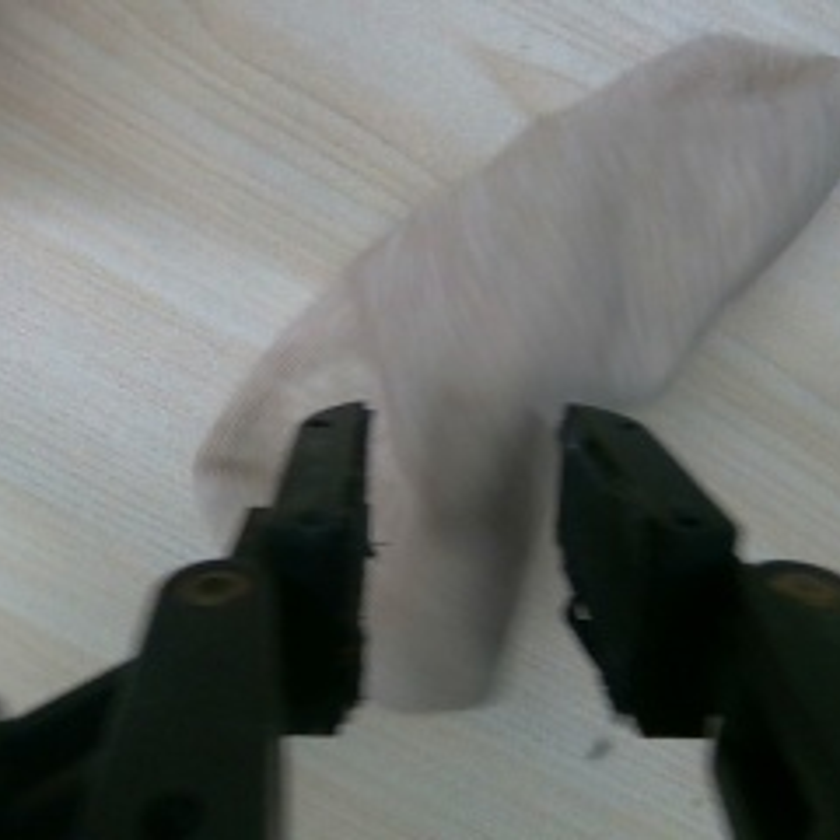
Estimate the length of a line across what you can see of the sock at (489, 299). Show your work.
Physical size ≈ 5.7 cm
Endpoints: (389, 232), (641, 402)
Apparent size = √((641 − 389)² + (402 − 232)²) = 304 px
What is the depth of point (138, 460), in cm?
16.1
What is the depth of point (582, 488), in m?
0.094
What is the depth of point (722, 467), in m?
0.152
